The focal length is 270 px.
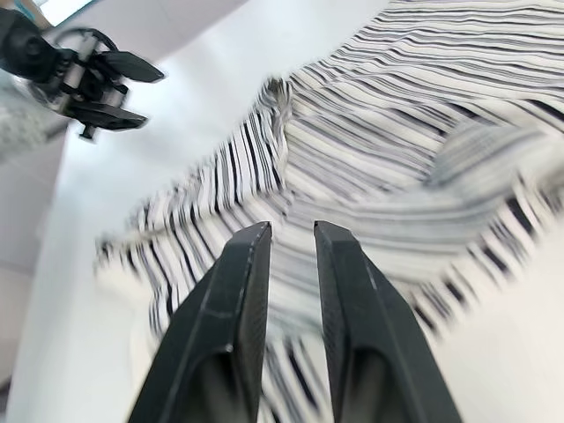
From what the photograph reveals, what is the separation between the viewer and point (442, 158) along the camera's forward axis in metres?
0.176

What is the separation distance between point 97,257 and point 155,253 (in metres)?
0.076

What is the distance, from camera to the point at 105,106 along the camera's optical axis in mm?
262

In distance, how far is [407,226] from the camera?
0.162m

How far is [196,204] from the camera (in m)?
0.251

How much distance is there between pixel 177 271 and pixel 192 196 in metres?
0.079

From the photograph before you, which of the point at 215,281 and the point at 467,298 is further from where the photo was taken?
the point at 467,298

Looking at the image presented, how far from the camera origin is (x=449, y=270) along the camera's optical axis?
13.8cm

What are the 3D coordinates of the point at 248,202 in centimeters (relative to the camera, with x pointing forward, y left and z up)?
(23.1, 3.1, 1.9)

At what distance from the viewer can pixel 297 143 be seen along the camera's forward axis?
0.831 feet

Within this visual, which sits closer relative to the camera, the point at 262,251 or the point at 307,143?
the point at 262,251

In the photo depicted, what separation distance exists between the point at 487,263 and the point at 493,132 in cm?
7.9

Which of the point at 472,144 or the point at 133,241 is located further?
the point at 133,241

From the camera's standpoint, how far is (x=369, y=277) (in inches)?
2.54

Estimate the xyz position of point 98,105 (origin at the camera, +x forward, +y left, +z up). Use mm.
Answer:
(262, 182, 117)

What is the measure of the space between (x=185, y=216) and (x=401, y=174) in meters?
0.186

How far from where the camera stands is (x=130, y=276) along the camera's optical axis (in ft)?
0.764

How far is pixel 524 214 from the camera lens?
0.134m

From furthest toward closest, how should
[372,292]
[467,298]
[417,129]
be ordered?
[417,129] > [467,298] > [372,292]

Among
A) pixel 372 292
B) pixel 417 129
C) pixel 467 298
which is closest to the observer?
pixel 372 292

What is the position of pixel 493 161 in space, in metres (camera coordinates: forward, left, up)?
(0.147, -0.115, 0.034)

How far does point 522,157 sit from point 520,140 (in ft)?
0.037

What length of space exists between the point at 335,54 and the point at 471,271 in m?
0.305
